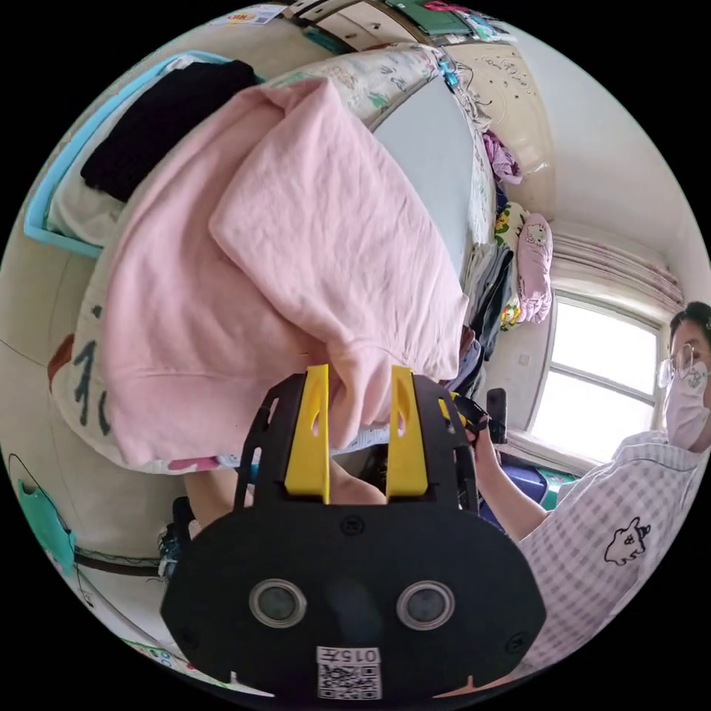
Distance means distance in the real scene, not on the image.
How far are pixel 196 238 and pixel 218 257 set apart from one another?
0.90 inches

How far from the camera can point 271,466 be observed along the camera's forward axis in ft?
0.216

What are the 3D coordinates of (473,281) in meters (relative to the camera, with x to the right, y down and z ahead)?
(0.386, -0.275, 0.601)

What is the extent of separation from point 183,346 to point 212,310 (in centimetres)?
3.3

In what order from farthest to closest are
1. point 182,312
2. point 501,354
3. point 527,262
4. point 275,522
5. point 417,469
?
point 501,354 > point 527,262 > point 182,312 > point 417,469 > point 275,522

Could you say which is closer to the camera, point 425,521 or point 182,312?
point 425,521

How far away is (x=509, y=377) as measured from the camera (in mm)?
1414

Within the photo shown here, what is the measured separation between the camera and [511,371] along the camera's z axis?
1.415 metres

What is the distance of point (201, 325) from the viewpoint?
0.395ft

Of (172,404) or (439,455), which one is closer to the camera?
(439,455)

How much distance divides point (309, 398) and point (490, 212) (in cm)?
144.2

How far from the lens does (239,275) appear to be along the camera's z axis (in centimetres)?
12.8

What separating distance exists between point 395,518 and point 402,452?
0.028m

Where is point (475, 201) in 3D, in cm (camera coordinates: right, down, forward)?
(47.2, -65.3, 60.5)

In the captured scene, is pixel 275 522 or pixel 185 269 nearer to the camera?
pixel 275 522

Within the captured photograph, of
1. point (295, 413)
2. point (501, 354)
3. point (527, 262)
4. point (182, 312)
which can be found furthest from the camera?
point (501, 354)

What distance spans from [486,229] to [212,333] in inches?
47.75

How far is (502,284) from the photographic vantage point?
595 mm

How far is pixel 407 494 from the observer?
61 mm

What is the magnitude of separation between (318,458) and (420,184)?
1.476ft

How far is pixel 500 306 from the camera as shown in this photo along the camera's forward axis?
61.7cm

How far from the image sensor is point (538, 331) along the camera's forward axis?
1294 millimetres

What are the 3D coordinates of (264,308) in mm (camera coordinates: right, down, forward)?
(-69, -41, 143)
